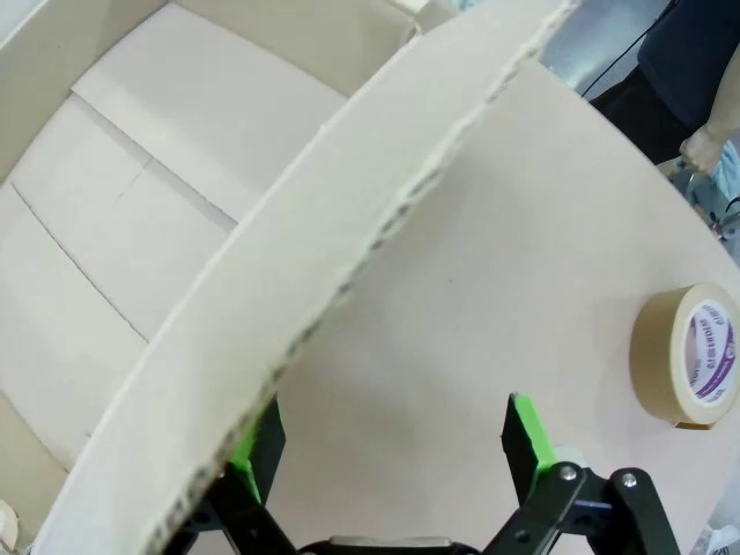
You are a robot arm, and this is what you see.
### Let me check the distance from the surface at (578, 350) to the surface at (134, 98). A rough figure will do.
about 393 millimetres

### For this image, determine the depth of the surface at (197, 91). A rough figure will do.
about 273 millimetres

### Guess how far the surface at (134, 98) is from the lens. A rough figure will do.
about 267 millimetres

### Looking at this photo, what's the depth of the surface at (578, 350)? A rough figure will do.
about 274 millimetres

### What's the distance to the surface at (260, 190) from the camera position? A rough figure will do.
about 266 millimetres

